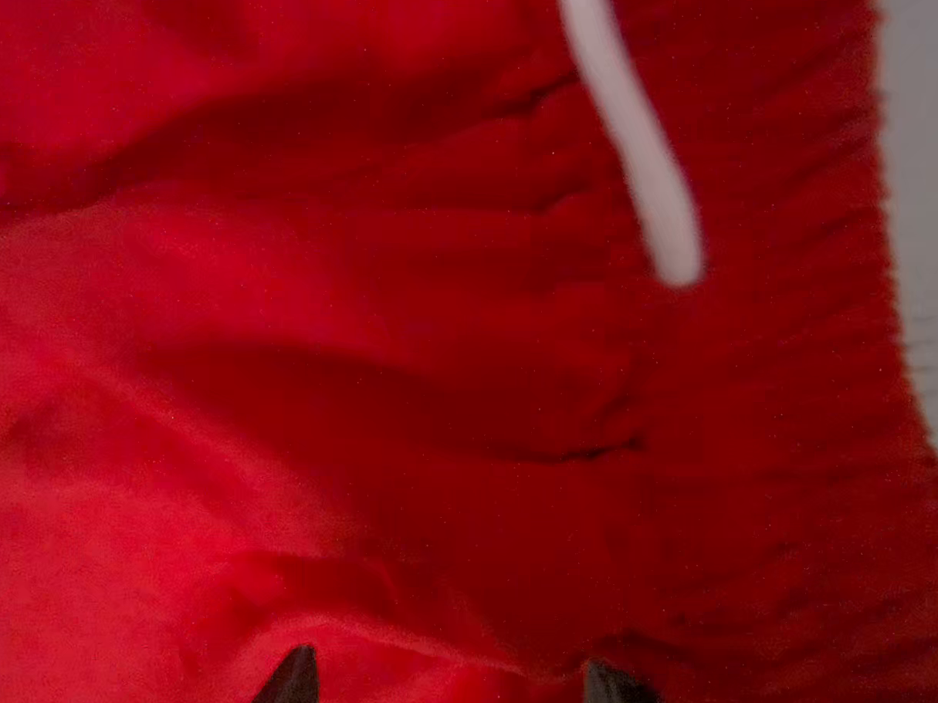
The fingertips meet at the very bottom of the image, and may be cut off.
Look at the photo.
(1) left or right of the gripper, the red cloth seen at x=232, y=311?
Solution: left
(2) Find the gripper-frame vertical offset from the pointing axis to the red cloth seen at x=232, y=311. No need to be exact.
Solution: 5 cm up
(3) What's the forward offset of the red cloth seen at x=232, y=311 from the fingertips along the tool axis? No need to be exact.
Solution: 5 cm
